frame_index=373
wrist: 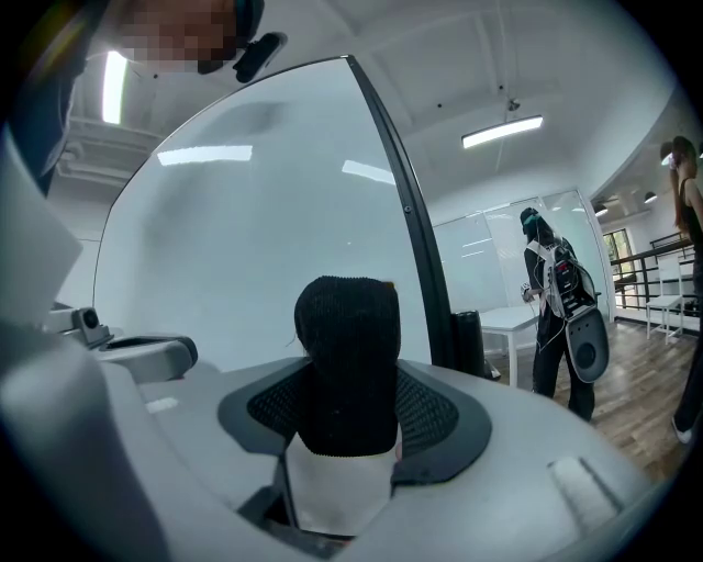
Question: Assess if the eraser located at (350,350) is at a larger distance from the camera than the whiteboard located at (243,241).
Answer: nope

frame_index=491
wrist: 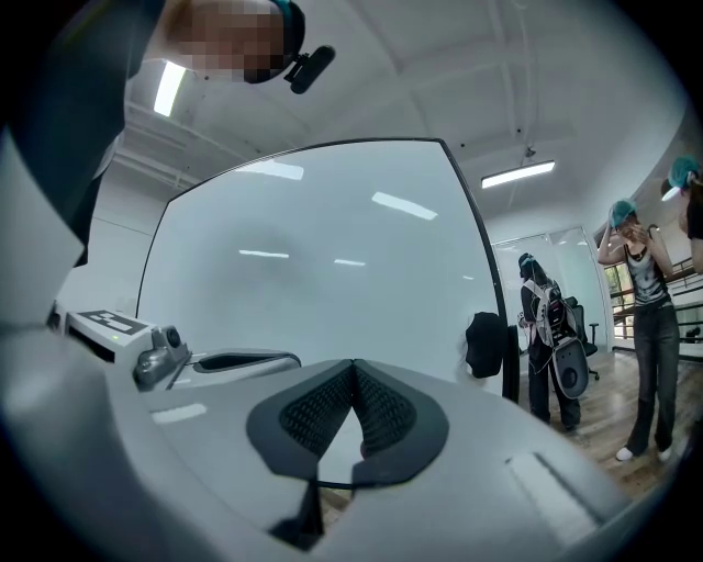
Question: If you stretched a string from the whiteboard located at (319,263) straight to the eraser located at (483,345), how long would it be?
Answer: The distance is about 345 mm.

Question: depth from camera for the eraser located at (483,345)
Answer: 231 mm.

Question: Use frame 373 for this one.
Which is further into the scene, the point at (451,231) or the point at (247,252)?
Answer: It's the point at (451,231).

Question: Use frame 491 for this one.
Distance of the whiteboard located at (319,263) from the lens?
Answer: Looks like 334 mm.

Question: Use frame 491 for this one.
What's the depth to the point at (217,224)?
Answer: Depth: 404 mm.

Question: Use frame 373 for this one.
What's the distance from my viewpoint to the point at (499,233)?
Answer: About 2356 mm.

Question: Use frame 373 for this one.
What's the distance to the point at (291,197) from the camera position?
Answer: It's 152 mm away.

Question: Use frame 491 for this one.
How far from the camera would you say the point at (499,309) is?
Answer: I'd say 273 mm.

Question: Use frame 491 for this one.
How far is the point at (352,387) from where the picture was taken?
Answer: Depth: 99 mm.

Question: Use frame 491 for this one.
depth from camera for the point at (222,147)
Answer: It's about 1671 mm away.

